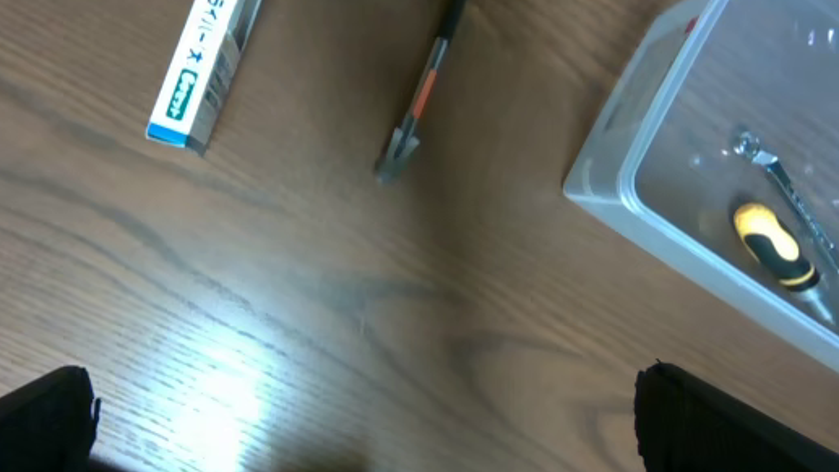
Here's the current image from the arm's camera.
* **the screwdriver at [770, 242] along-axis distance ahead of gripper:** 26.3 centimeters
* **the box at [224, 8] offset from gripper (L/R):** Left: 8.3 centimeters
* **the metal wrench distance (gripper tips):** 43.5 centimeters
* **wrist image vertical delta from the gripper axis to the box at [224, 8]:** Up: 4.2 centimeters
* **tool tip to the box at [224, 8] along axis:** 22.9 centimeters
* **lateral correction for the screwdriver at [770, 242]:** Right
